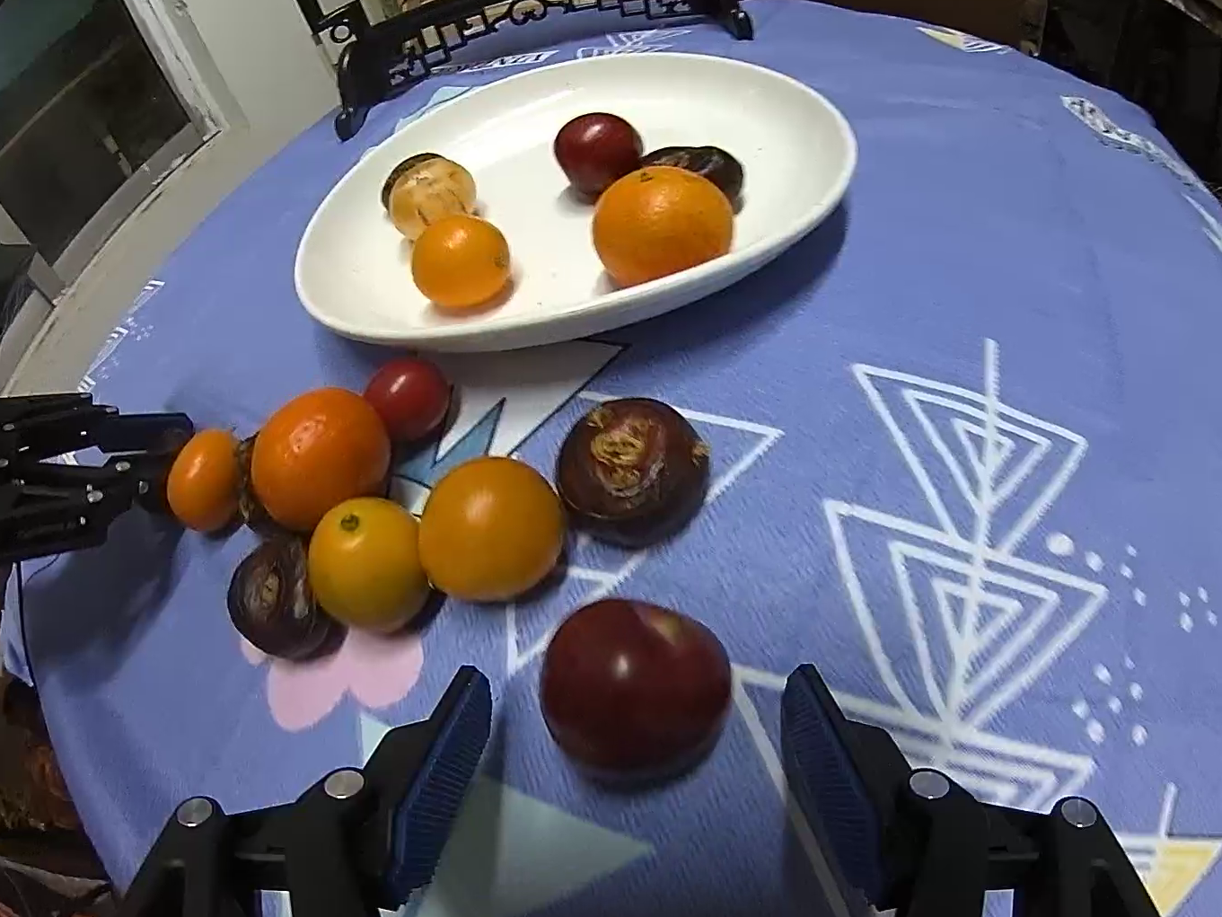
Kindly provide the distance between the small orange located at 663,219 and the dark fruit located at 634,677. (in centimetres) 12.9 centimeters
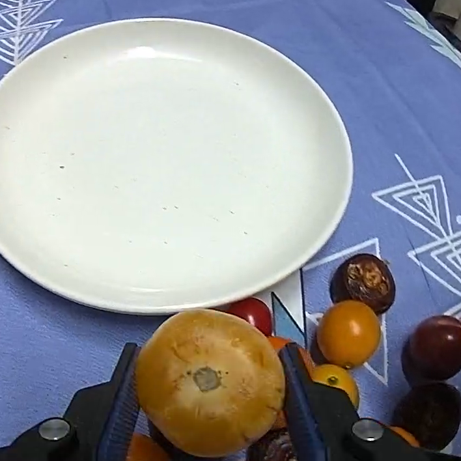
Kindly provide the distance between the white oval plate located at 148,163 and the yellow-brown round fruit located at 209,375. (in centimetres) 19.1 centimeters
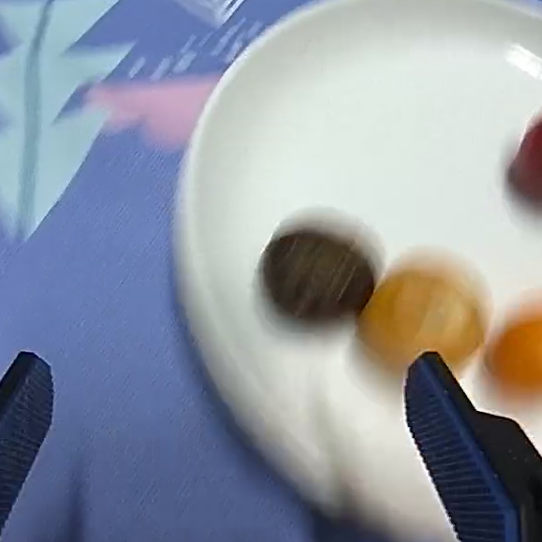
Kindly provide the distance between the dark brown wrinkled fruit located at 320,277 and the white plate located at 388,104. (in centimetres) 10.9 centimeters
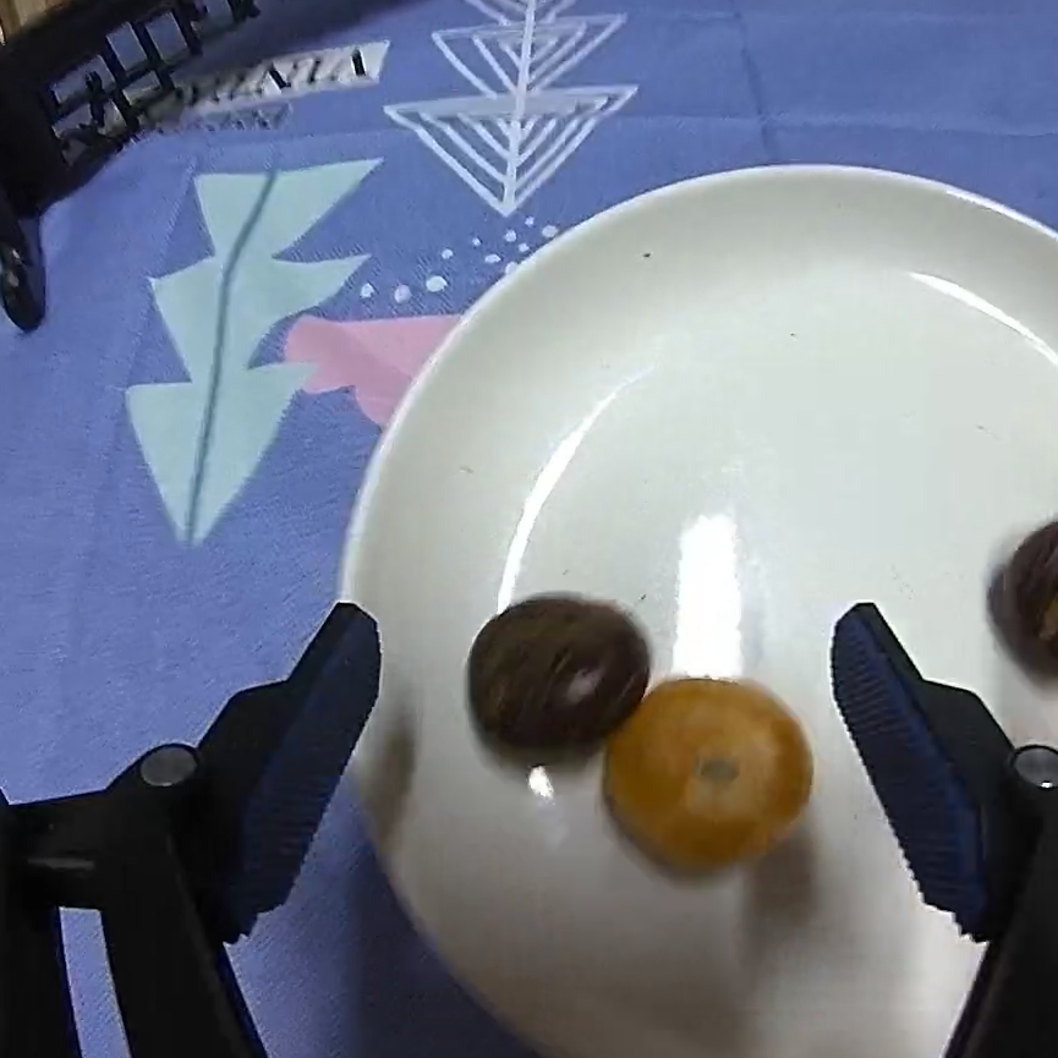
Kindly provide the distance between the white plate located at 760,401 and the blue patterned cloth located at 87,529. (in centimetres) 22.4 centimeters
